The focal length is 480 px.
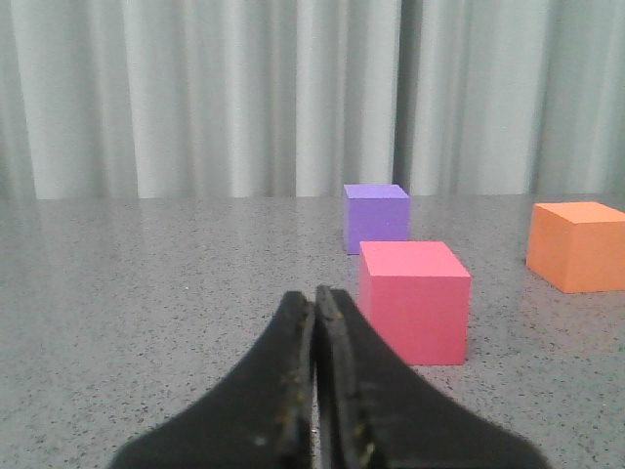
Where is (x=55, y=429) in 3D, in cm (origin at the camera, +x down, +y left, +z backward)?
(11.0, 13.1, -24.6)

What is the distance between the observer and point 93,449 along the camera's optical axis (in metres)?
0.233

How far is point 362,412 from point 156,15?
2.272 feet

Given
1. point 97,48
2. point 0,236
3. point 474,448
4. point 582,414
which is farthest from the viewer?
point 97,48

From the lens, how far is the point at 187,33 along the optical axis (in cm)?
67.9

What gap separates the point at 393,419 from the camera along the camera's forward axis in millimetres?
64

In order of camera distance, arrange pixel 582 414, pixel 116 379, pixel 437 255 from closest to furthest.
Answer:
1. pixel 582 414
2. pixel 116 379
3. pixel 437 255

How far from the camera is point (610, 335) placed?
1.112 ft

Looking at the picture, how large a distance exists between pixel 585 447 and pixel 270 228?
397mm

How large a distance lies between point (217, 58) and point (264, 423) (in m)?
0.673

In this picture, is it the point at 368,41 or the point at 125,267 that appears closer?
the point at 125,267

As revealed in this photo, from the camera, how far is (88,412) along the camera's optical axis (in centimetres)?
25.9

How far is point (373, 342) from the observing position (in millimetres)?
91

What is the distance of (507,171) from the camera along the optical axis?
2.419 ft

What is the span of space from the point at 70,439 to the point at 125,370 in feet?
0.189

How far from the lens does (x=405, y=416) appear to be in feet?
0.215

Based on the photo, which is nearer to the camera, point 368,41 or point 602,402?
point 602,402

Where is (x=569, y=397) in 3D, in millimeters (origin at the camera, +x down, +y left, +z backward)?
(104, -145, -273)

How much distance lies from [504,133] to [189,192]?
485mm

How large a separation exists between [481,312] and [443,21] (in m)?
0.455

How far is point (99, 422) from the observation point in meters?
0.251

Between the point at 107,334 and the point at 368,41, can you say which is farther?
the point at 368,41

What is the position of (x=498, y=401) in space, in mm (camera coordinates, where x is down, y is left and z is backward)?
(105, -103, -269)
